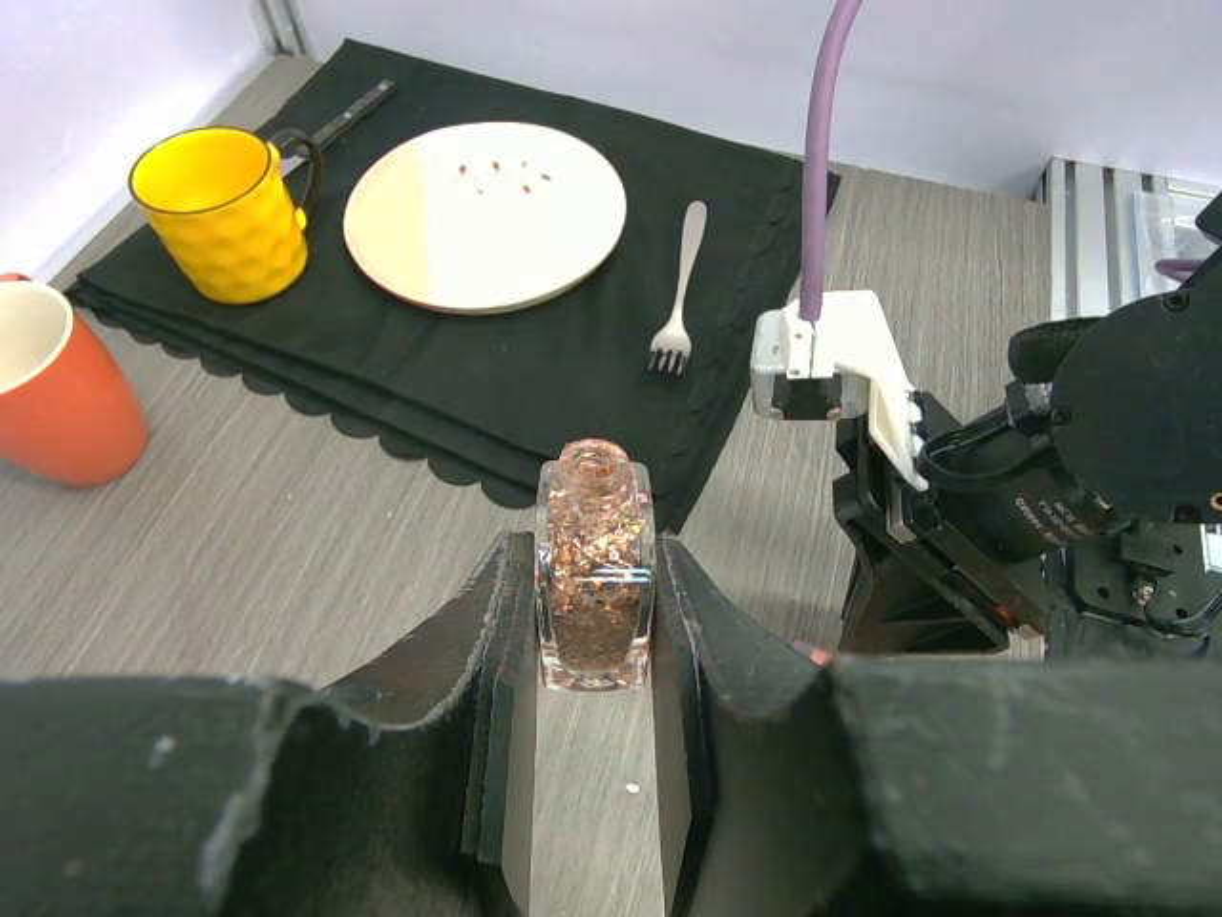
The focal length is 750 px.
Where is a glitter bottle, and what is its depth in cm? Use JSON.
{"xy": [596, 505], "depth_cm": 12.1}
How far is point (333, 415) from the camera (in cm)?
47.7
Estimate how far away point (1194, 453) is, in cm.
17.1
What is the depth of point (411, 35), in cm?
69.3
